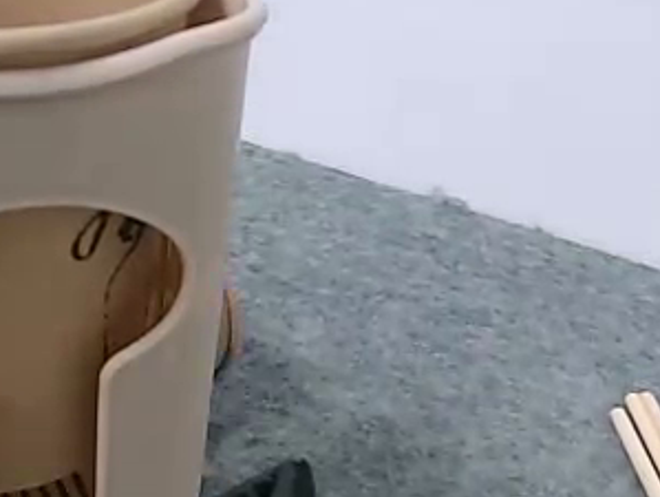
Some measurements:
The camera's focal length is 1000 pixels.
The depth of the spot at column 608, row 199 exceeds that of the spot at column 230, row 354 by 11.8 cm.
Between the spot at column 369, row 328 and the spot at column 230, row 354, the distance is 6.0 cm.
Measured point to point, the spot at column 332, row 464 and the spot at column 572, row 310 are 14.7 cm apart.
